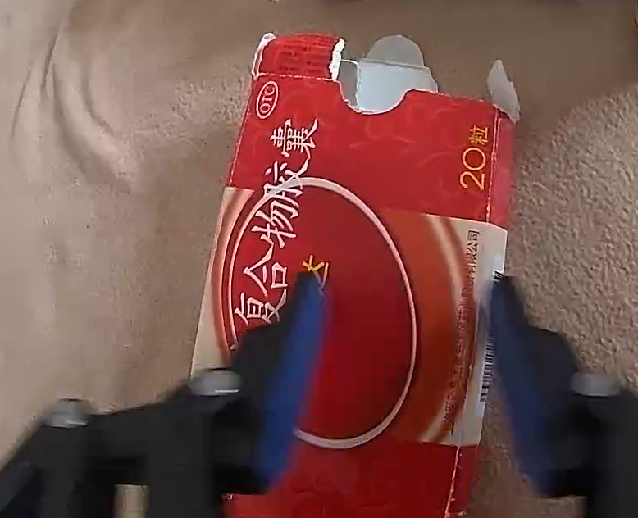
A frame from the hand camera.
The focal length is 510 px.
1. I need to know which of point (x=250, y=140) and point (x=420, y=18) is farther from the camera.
point (x=420, y=18)
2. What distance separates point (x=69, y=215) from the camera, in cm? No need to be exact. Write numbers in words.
nineteen centimetres
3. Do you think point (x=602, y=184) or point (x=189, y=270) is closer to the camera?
point (x=602, y=184)
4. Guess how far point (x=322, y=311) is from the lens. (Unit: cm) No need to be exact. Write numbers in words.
twelve centimetres
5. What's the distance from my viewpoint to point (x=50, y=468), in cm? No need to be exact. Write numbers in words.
seven centimetres
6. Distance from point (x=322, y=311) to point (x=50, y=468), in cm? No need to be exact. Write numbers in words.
seven centimetres
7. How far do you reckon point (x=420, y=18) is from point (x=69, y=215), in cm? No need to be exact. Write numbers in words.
sixteen centimetres
